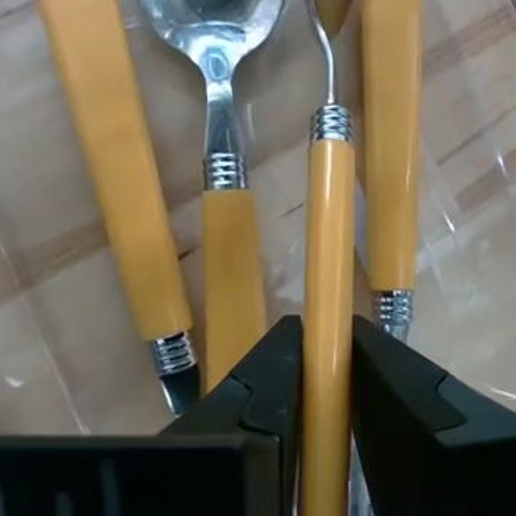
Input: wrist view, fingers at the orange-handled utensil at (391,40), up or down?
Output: up
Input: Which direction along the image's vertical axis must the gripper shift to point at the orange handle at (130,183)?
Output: up
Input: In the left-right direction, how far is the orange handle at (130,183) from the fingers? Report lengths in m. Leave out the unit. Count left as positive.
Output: 0.047
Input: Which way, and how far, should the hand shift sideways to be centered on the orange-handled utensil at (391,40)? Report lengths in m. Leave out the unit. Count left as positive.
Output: -0.019
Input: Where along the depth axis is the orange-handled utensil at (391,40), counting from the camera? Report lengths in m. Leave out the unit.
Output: 0.125
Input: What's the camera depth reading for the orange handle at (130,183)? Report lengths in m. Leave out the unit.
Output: 0.116
